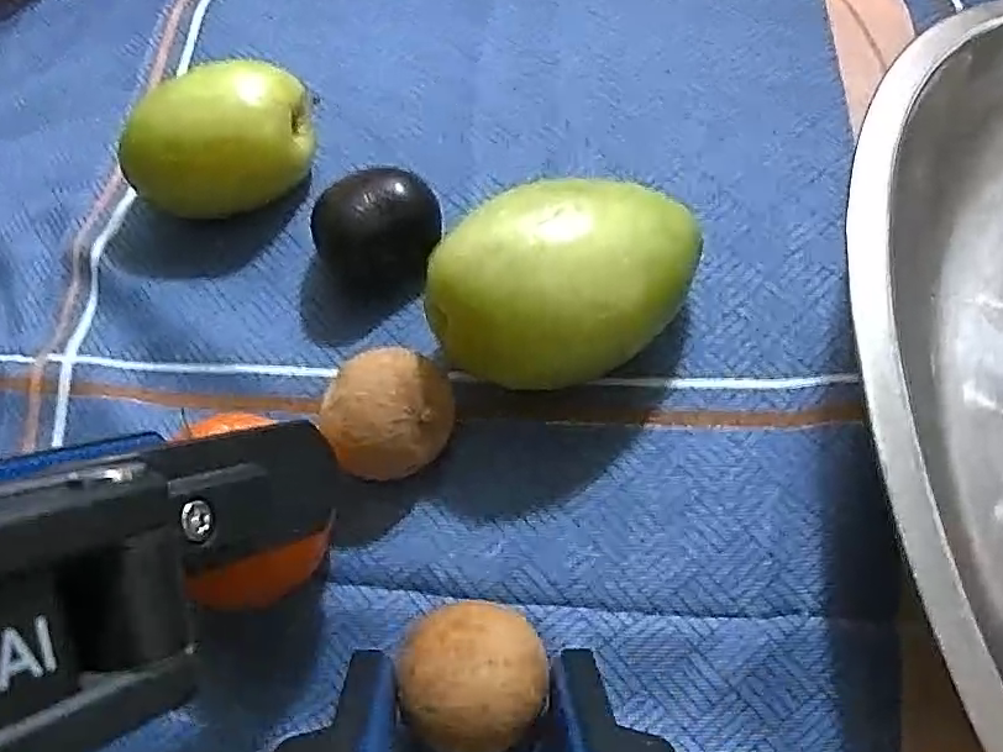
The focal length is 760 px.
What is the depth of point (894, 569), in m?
0.122
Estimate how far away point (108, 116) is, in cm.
20.0
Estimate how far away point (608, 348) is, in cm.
12.7
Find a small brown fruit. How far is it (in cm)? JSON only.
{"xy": [388, 406], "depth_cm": 13.4}
